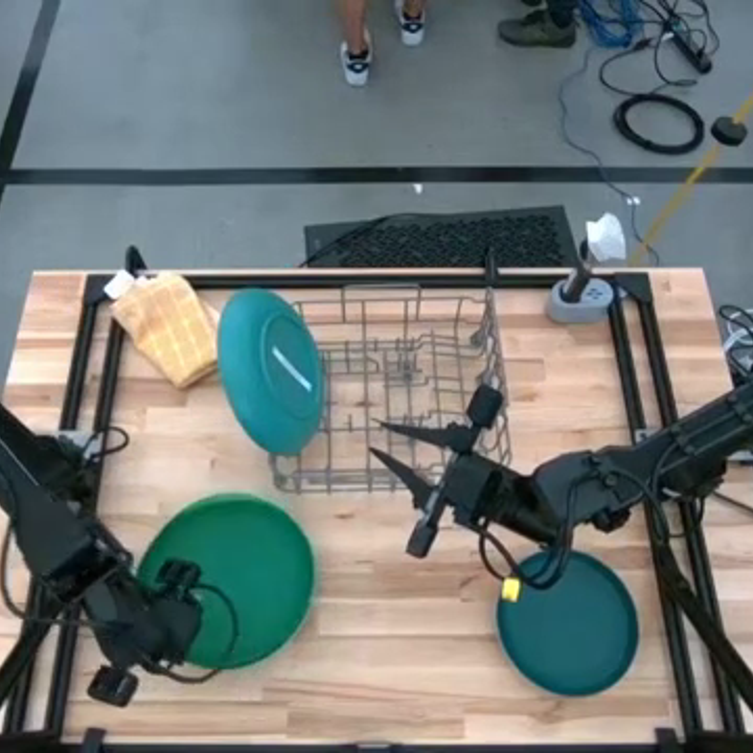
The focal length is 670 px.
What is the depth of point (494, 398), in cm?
65.4
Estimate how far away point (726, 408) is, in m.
0.645
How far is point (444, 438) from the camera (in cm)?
66.1
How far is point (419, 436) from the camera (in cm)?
67.7
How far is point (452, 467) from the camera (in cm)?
68.3
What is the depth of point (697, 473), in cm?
87.6
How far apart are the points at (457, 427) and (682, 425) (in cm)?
22.2
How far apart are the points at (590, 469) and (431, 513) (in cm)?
16.7
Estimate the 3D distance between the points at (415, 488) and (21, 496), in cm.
39.7
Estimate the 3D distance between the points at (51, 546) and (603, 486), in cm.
53.5
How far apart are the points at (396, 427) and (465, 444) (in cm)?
7.3
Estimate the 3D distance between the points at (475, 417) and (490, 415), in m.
0.015
